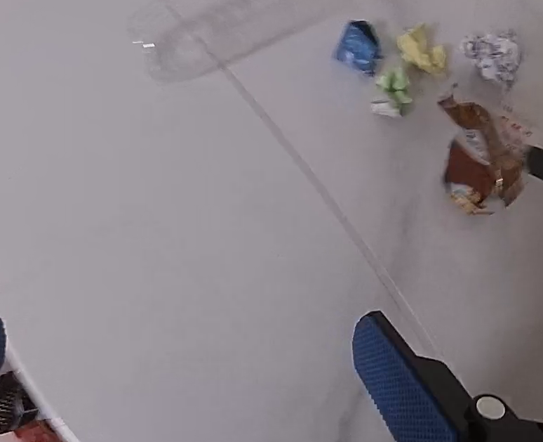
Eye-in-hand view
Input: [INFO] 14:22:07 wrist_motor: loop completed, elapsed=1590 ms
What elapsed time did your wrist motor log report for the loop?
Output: 1590 ms
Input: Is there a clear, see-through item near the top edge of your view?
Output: Yes, a clear plastic item lies near the top edge.
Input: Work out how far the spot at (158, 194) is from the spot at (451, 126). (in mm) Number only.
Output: 252
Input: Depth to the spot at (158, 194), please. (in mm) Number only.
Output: 290
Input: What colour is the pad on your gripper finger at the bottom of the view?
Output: The pad on the gripper finger is blue.
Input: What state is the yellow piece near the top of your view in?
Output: Crumpled up.
